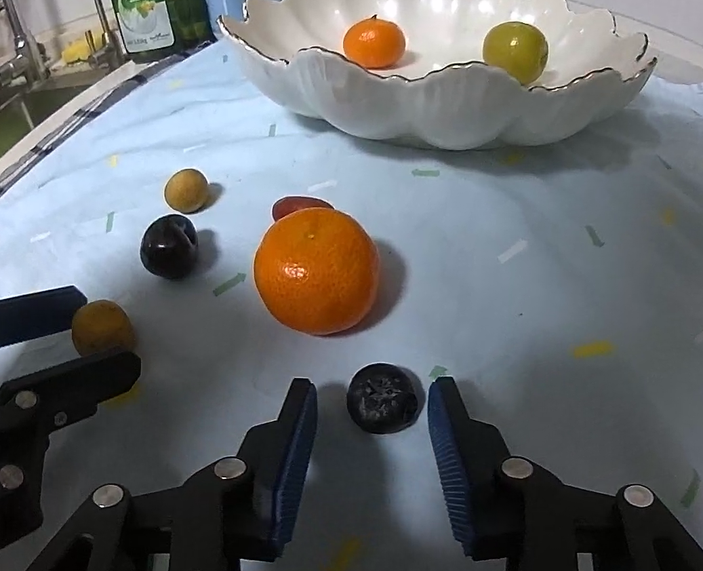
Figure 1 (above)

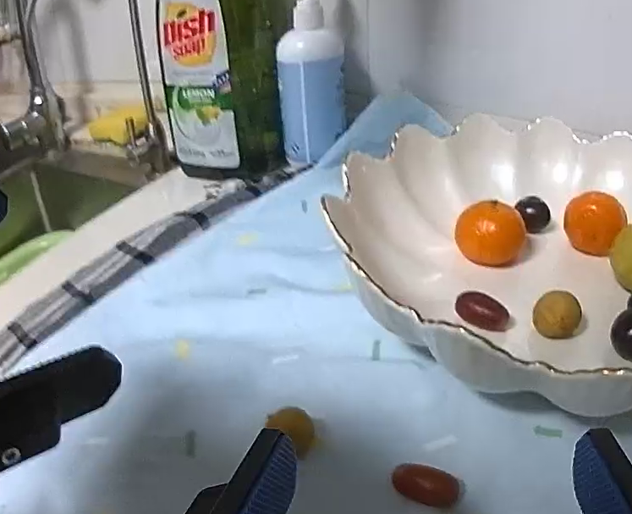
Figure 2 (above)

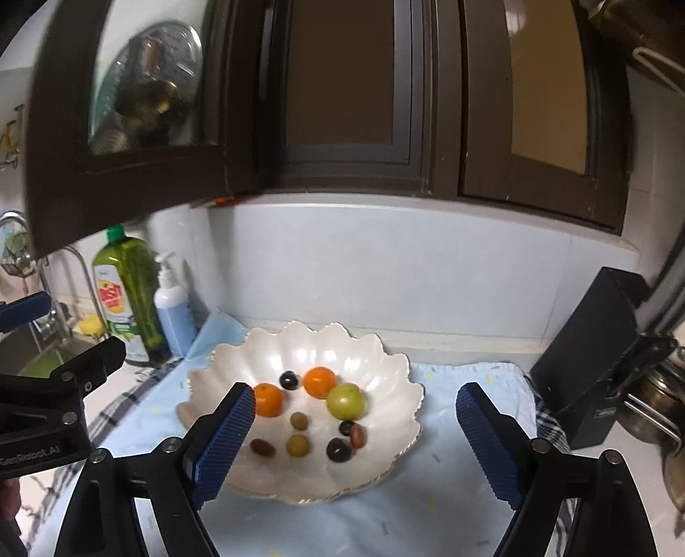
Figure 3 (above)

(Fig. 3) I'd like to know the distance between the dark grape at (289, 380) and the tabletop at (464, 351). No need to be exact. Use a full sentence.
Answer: Going straight from the dark grape at (289, 380) to the tabletop at (464, 351) covers 27 cm.
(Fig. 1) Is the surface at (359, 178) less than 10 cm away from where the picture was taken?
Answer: no
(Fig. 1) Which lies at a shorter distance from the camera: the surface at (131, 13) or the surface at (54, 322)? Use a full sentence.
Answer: Of the surface at (131, 13) and the surface at (54, 322), the shallower in depth is the surface at (54, 322).
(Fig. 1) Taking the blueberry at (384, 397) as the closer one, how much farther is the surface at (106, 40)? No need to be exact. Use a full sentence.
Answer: The depth gap between the blueberry at (384, 397) and the farther surface at (106, 40) is 29 cm.
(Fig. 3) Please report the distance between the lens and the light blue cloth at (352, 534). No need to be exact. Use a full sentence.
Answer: The picture puts the light blue cloth at (352, 534) at a depth of 19 cm.
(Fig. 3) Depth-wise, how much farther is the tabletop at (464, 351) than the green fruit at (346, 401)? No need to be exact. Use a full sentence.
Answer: How much farther the tabletop at (464, 351) is than the green fruit at (346, 401) from the camera: 10 cm.
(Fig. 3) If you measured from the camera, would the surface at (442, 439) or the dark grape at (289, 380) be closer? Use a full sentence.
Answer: Of the surface at (442, 439) and the dark grape at (289, 380), the camera is closer to the surface at (442, 439).
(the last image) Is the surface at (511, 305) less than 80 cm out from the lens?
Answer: yes
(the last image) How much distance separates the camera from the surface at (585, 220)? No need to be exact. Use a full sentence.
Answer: Relative to the camera, the surface at (585, 220) sits at a depth of 37 cm.
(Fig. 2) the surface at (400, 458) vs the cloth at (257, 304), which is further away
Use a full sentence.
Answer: From the camera's viewpoint, the farther of the surface at (400, 458) and the cloth at (257, 304) is the cloth at (257, 304).
